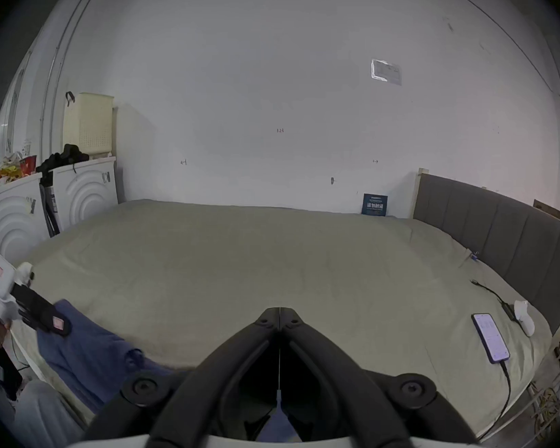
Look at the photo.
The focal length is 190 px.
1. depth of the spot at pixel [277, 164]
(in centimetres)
Roughly 114.5 cm from the viewpoint.
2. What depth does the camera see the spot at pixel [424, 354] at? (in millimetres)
About 249 mm from the camera.
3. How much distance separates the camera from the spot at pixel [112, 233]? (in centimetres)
Around 64.4 cm.
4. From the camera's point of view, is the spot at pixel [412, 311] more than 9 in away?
yep
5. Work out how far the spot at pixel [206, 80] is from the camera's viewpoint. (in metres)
0.980 m or so.
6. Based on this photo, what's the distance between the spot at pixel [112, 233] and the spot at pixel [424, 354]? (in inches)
Looks like 43.7 in.
